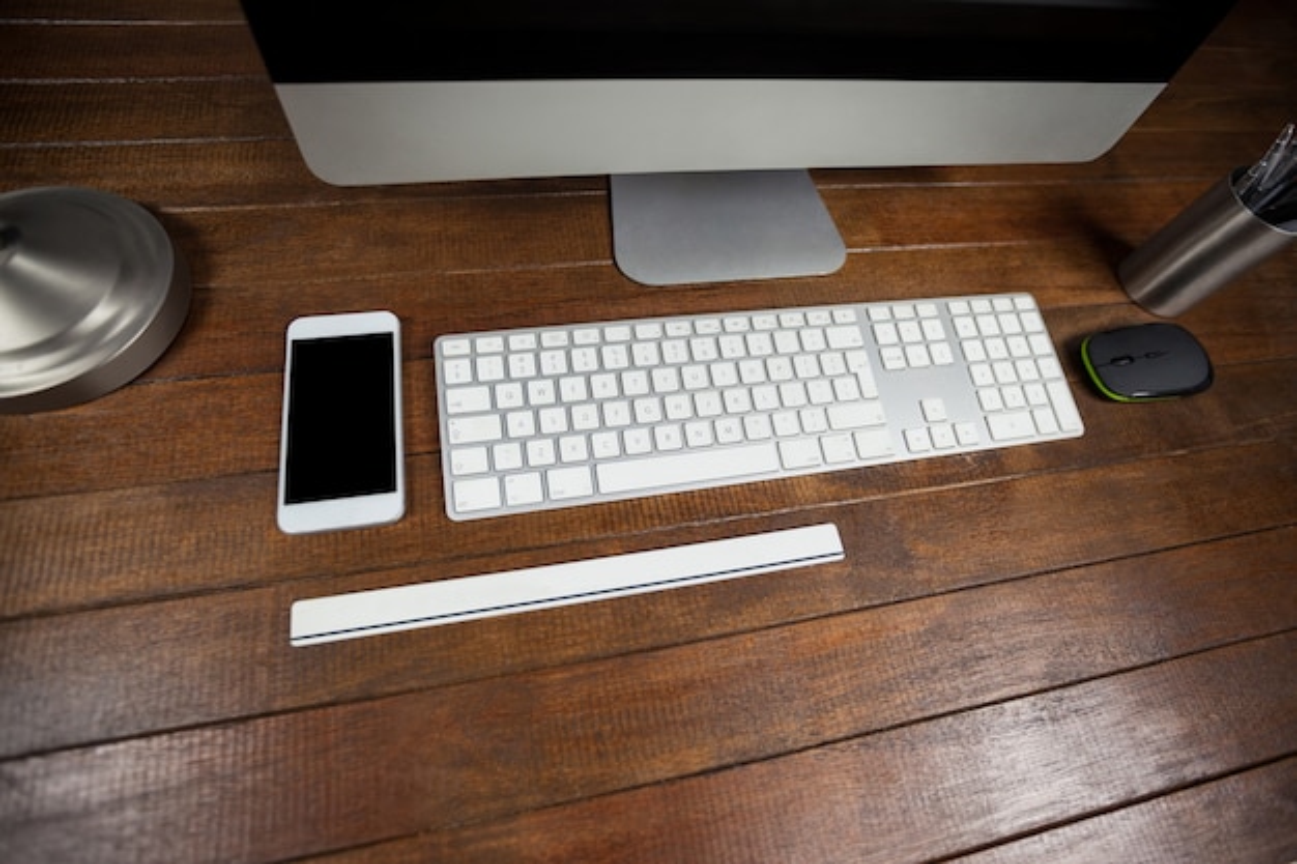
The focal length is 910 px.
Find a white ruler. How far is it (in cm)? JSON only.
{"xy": [558, 583], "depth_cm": 52.1}
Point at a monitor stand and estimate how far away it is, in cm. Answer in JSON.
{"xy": [722, 226], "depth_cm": 64.7}
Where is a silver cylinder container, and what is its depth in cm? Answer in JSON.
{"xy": [1200, 251], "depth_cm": 65.0}
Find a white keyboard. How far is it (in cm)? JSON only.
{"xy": [740, 400], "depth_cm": 57.4}
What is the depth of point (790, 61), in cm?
53.3
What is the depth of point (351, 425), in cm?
53.4
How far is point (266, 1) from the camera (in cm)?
45.3
